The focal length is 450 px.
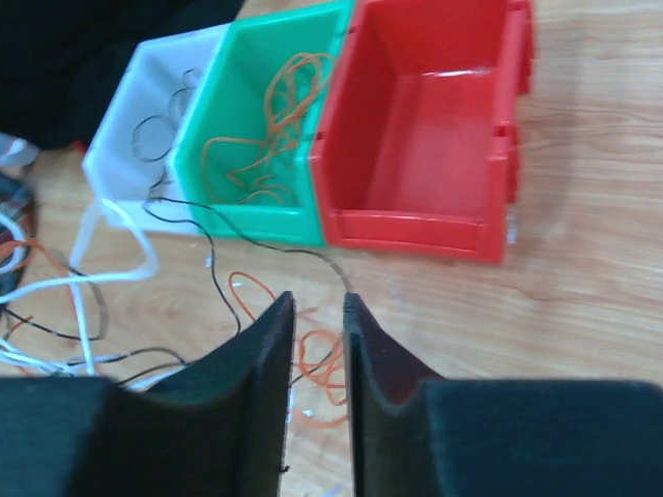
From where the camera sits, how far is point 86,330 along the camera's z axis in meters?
0.437

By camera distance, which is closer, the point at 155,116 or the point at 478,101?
the point at 478,101

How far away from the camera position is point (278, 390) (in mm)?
123

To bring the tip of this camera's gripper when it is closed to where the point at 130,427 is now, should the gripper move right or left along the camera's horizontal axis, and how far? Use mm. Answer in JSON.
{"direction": "left", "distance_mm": 16}

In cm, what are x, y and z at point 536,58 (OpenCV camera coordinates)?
(15.6, -14.4, 33.2)

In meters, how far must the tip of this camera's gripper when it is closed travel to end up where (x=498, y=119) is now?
0.156

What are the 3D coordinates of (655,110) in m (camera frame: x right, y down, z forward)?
(0.209, -0.089, 0.280)

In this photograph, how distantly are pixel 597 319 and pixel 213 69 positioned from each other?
33.5 cm

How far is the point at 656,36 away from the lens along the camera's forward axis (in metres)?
0.298

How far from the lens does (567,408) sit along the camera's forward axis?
3.2cm

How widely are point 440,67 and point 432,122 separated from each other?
48 mm

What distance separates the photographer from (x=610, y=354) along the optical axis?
0.796ft

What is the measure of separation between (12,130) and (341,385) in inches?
19.86

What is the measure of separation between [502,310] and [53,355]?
42.6 cm

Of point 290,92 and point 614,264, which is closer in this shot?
point 614,264

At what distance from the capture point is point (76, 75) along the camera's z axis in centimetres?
56.0

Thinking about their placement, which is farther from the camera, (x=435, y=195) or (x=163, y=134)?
(x=163, y=134)

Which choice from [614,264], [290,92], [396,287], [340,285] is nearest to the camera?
[614,264]

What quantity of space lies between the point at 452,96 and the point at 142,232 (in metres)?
0.322

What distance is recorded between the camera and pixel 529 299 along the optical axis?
272 millimetres

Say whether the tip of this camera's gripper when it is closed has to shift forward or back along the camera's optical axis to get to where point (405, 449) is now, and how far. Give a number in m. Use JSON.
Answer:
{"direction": "back", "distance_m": 0.099}

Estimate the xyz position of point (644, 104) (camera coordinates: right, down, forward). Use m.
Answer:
(0.206, -0.095, 0.285)

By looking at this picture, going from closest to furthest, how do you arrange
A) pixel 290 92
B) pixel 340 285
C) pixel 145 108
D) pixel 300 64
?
pixel 340 285 < pixel 300 64 < pixel 290 92 < pixel 145 108

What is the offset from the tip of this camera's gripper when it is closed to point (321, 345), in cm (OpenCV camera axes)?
(-0.3, 5.1, 17.2)

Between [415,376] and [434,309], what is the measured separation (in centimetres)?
22.3

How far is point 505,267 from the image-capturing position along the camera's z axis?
0.285 m

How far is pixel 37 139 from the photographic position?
560 mm
